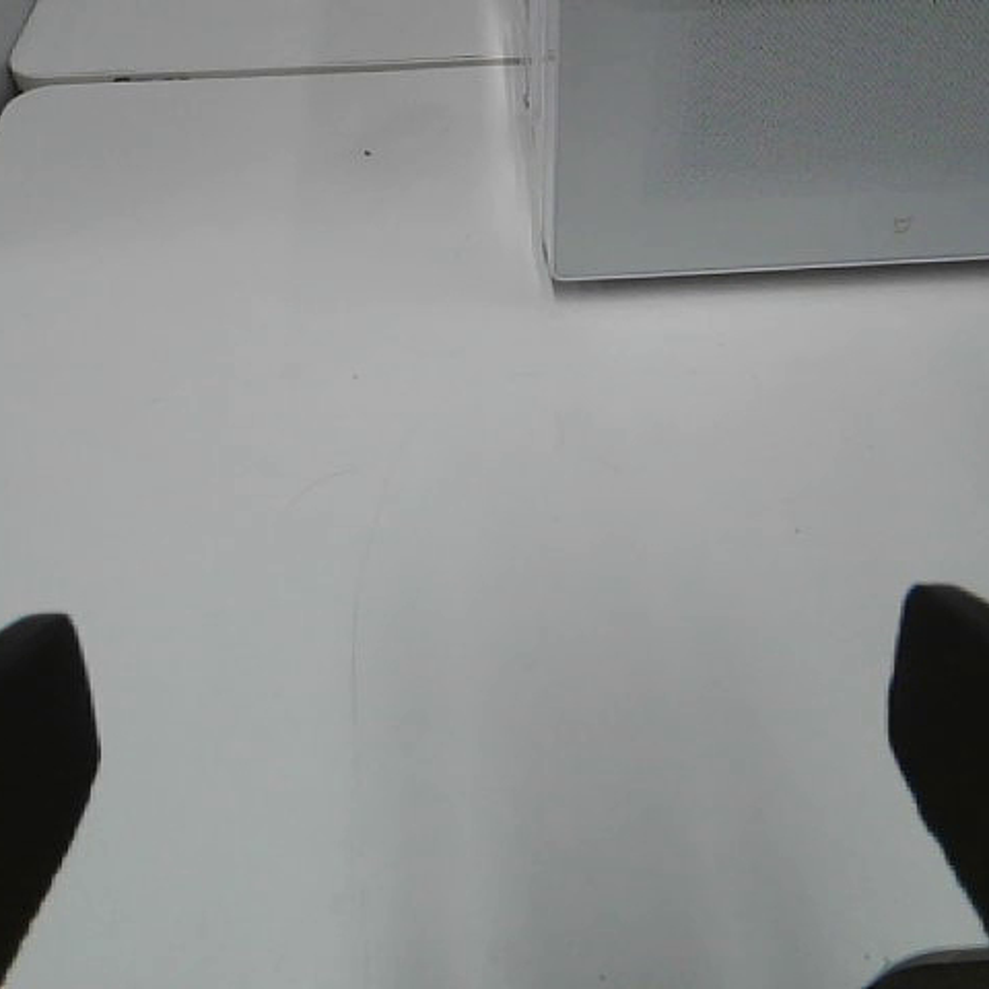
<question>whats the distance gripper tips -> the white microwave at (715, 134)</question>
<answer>I'd put it at 404 millimeters.</answer>
